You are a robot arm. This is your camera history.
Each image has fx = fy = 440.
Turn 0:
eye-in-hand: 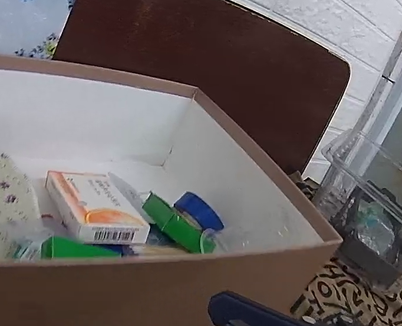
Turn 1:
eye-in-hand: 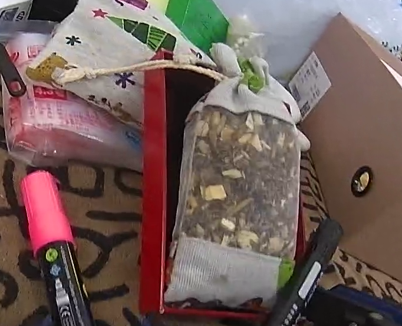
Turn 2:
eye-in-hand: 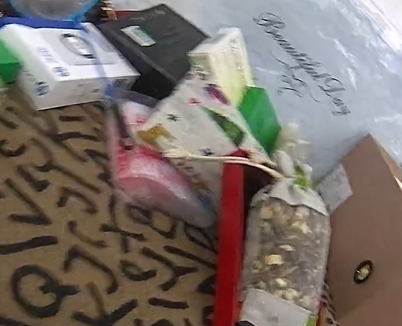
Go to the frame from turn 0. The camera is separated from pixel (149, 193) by 48.1 cm.
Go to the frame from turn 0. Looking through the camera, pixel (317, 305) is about 47.4 cm away.
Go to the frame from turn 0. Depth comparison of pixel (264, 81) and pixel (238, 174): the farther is pixel (264, 81).
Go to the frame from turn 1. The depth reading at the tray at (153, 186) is 20.2 cm.
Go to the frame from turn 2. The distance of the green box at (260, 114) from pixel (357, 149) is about 22.3 cm.
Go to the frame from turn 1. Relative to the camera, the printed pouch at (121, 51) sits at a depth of 24.2 cm.
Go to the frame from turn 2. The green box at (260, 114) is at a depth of 42.4 cm.
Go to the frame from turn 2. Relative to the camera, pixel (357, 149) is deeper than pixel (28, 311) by 40.4 cm.
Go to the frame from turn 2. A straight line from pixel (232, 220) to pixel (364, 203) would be 26.1 cm long.
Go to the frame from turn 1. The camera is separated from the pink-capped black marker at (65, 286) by 15.1 cm.
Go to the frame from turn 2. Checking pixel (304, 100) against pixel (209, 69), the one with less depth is pixel (209, 69).
